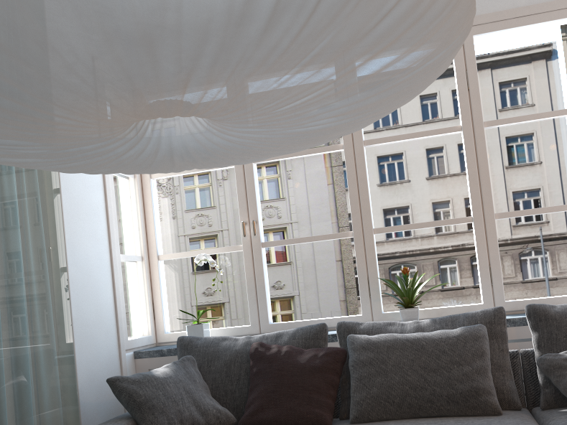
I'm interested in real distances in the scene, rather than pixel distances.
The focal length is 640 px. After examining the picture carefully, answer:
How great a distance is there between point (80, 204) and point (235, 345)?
1.10m

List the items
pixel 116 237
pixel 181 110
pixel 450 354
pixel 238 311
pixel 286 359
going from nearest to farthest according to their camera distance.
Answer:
pixel 181 110 < pixel 450 354 < pixel 286 359 < pixel 116 237 < pixel 238 311

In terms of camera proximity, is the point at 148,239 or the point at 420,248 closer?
the point at 148,239

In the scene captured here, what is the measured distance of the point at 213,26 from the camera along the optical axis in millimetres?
1060

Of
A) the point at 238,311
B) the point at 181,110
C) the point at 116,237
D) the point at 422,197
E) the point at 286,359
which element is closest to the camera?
the point at 181,110

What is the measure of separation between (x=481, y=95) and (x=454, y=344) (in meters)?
56.8

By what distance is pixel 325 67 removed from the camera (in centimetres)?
126

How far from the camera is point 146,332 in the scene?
20.9m

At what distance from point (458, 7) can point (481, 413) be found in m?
1.93

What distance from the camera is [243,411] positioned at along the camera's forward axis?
3.04 meters

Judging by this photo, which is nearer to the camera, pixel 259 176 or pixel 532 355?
pixel 532 355

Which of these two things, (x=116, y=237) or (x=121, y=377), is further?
(x=116, y=237)

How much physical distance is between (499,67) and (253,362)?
57.0 m

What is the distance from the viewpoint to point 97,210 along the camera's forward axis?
3.52 metres

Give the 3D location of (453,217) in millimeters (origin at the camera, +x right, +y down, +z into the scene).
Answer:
(15150, 441, 56793)

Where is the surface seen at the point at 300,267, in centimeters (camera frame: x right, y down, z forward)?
(166, 530, 6097)

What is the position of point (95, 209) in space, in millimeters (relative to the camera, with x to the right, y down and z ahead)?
(-1032, -17, 3503)

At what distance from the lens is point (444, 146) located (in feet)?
189

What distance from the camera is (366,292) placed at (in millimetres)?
3729

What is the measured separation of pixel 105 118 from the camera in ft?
4.41

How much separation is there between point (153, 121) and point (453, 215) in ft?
188

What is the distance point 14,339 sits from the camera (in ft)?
8.70

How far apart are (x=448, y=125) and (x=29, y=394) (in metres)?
57.6
